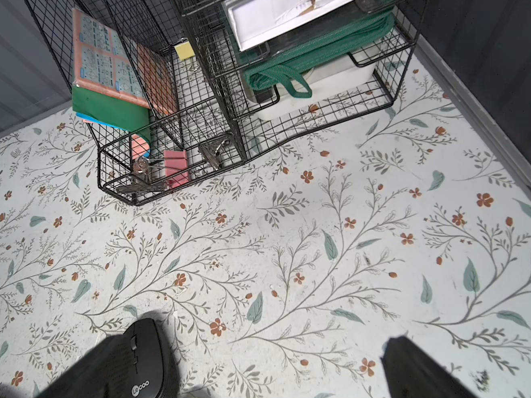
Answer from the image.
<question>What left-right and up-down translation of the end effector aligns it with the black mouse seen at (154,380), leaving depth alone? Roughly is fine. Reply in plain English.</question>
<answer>116 mm left and 209 mm down in the end effector's frame.</answer>
